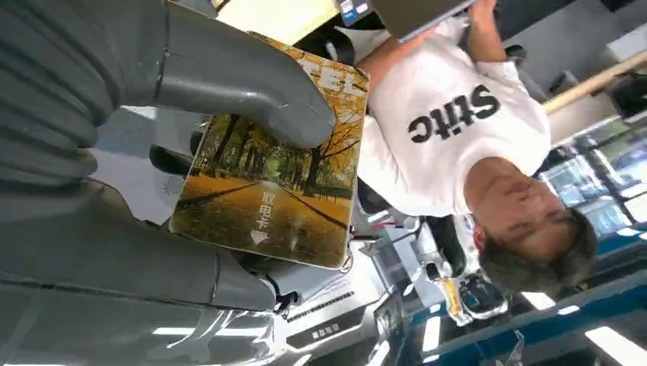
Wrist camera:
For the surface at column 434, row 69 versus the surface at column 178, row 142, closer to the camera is the surface at column 434, row 69.
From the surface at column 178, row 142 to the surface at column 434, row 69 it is 114 centimetres.
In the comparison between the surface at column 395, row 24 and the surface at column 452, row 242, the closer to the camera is the surface at column 395, row 24.
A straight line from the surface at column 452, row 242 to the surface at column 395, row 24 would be 173 centimetres long.
